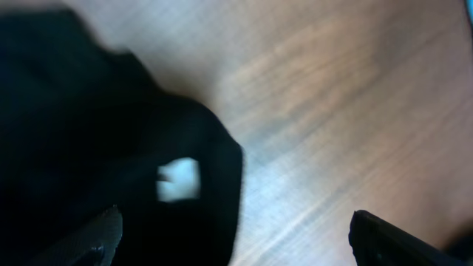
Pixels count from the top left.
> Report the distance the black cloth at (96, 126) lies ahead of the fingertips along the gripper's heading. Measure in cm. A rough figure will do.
Around 9 centimetres
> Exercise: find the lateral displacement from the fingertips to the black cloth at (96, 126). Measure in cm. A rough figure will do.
10 centimetres left
